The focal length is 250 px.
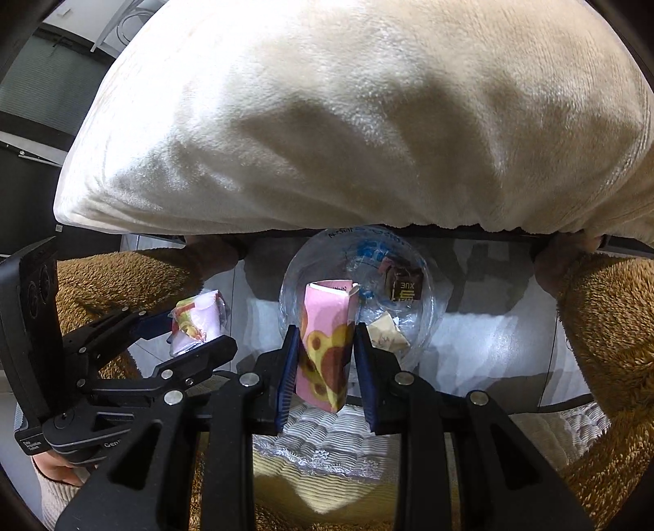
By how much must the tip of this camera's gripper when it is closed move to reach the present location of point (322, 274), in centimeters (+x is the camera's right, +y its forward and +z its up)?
(-0.4, 35.5, 3.0)

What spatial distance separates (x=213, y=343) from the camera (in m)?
0.133

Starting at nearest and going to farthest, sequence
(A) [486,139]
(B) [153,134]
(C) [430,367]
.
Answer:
(A) [486,139] → (B) [153,134] → (C) [430,367]

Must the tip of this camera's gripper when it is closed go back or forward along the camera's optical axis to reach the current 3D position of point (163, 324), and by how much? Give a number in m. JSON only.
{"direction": "forward", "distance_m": 0.035}

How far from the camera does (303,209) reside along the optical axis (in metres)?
0.156

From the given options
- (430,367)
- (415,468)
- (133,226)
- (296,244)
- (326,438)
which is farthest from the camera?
(296,244)

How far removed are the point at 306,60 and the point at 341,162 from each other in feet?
0.157

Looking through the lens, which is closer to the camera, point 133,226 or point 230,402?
point 230,402

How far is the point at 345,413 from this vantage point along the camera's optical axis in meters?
0.362

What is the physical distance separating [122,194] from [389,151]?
0.196 m

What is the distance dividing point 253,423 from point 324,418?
336 millimetres

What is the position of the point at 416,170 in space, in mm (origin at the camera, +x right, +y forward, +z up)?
(40, 96, 43)

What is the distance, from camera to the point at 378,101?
0.217 ft

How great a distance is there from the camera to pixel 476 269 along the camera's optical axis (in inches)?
16.71

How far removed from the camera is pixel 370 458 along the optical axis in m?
0.243

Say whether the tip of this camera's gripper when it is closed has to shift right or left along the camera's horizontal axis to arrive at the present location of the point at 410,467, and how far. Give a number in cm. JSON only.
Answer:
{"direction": "right", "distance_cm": 1.9}

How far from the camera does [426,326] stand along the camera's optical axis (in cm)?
32.6

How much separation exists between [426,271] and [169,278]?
1.284ft

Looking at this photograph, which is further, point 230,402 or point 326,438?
point 326,438

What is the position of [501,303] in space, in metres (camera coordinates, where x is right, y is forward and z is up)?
(0.348, 0.399, -0.063)

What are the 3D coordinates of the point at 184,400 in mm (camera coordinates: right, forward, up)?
(-45, 64, -42)

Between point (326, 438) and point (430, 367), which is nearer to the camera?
point (326, 438)

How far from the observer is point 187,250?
0.425 metres

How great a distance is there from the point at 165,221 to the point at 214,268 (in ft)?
1.079

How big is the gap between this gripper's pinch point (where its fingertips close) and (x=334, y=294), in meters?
0.038

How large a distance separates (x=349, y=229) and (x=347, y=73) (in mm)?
339

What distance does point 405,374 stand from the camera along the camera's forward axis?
80 mm
